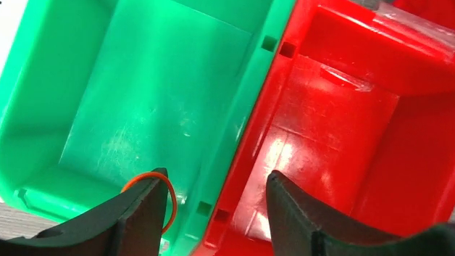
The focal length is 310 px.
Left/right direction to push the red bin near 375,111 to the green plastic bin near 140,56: left.
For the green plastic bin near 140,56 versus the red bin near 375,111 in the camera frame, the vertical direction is up.
